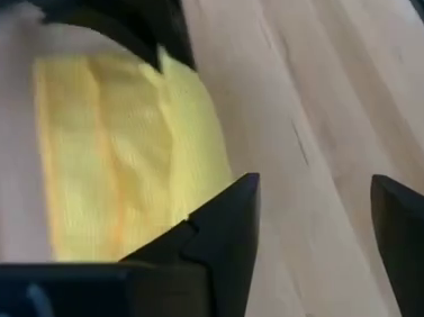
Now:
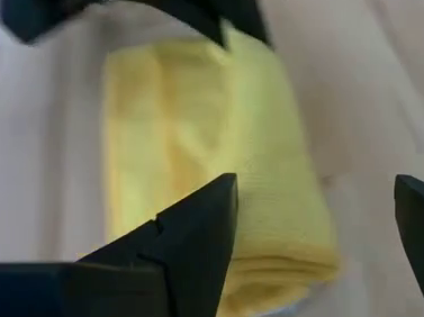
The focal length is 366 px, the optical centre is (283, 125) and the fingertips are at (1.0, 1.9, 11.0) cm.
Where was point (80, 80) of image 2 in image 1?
[2, 84]
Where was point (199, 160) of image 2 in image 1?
[139, 170]
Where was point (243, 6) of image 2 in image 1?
[181, 41]
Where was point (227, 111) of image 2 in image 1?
[164, 128]
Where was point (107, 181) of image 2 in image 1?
[46, 186]
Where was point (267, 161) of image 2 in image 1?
[209, 175]
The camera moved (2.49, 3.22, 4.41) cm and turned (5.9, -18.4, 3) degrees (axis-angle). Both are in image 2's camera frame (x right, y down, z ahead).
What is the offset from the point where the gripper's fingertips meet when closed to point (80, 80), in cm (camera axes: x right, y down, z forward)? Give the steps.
In image 1: (2, 84)
Lens distortion: small
With the camera's turn undone = (2, 84) rotated by (-5.9, 18.4, -3) degrees = (156, 135)
Parallax in x = 156 - 80 = 76 px
Pixels from centre = 156 - 283 = -127 px
Depth = (focal length · move right - pixels from centre · move ahead) / parallax = (366 · 2.49 - (-127) · 4.41) / 76 = (911.34 - (-560.07)) / 76 = 1471.41 / 76 = 19.4 cm
Right of the camera = (x - centre x) · depth / focal length = (80 - 283) · 19.4 / 366 = -10.8 cm
Down from the camera = (y - centre y) · depth / focal length = (80 - 125) · 19.4 / 366 = -2.4 cm
Offset = (right, down, depth) - fingertips = (-10.8, -2.4, 19.4) - (1.0, 1.9, 11.0) = (-11.8, -4.3, 8.4) cm
Is that point where the fingertips would close? no
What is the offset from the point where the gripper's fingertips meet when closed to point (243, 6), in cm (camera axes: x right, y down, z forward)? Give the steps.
In image 1: (181, 41)
Lens distortion: small
With the camera's turn undone = (181, 41) rotated by (-5.9, 18.4, -3) degrees = (299, 85)
Parallax in y = 85 - 6 = 79 px
Pixels from centre = 85 - 125 = -40 px
Depth = (focal length · move down - pixels from centre · move ahead) / parallax = (366 · 3.22 - (-40) · 4.41) / 79 = (1178.52 - (-176.4)) / 79 = 1354.92 / 79 = 17.2 cm
Right of the camera = (x - centre x) · depth / focal length = (243 - 283) · 17.2 / 366 = -1.9 cm
Down from the camera = (y - centre y) · depth / focal length = (6 - 125) · 17.2 / 366 = -5.6 cm
Offset = (right, down, depth) - fingertips = (-1.9, -5.6, 17.2) - (1.0, 1.9, 11.0) = (-2.9, -7.5, 6.2) cm
Is that point where the fingertips would close? no
